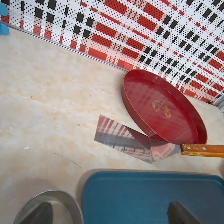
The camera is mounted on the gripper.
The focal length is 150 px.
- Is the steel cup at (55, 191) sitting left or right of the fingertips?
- Left.
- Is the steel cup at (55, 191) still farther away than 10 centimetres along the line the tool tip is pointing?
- nope
